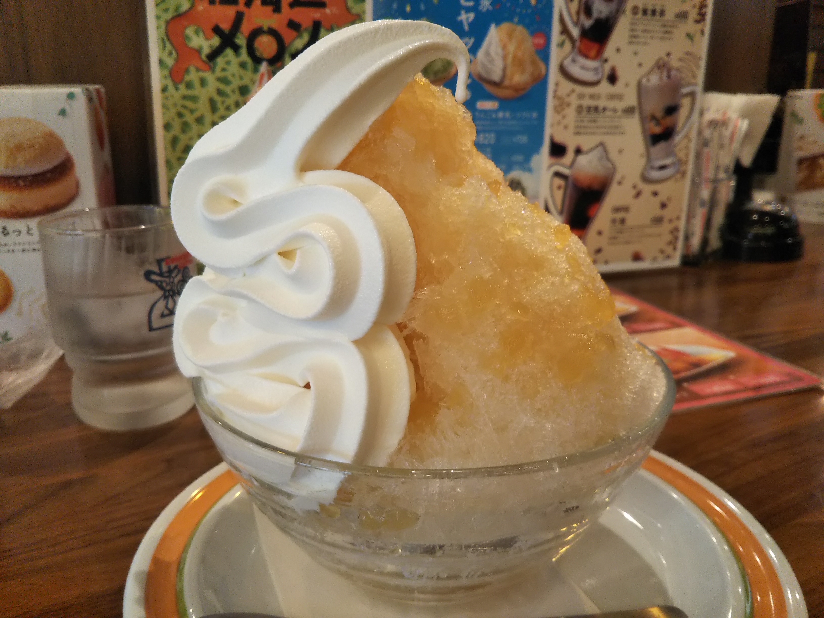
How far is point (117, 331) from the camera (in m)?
0.318
